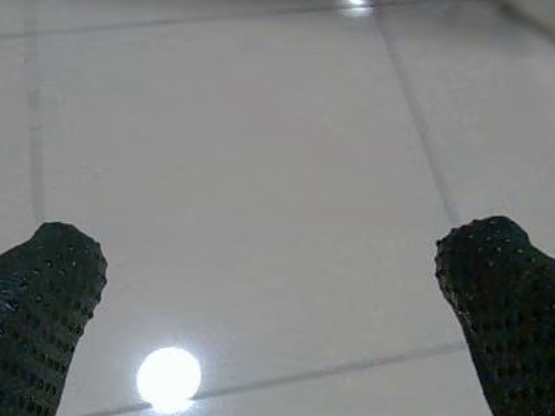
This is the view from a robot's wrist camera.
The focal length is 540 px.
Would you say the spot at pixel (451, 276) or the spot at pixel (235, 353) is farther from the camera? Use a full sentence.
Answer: Of the two, the spot at pixel (451, 276) and the spot at pixel (235, 353), the farther is the spot at pixel (235, 353).
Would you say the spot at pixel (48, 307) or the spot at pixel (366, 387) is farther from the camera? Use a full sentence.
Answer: Of the two, the spot at pixel (48, 307) and the spot at pixel (366, 387), the farther is the spot at pixel (366, 387).
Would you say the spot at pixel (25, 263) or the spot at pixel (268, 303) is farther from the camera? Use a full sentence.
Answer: Of the two, the spot at pixel (25, 263) and the spot at pixel (268, 303), the farther is the spot at pixel (268, 303).
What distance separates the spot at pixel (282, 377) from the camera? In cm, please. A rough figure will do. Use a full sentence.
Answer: The spot at pixel (282, 377) has a depth from the camera of 52 cm.
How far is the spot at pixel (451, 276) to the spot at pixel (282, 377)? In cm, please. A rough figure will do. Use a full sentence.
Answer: The actual distance between the spot at pixel (451, 276) and the spot at pixel (282, 377) is close to 45 cm.
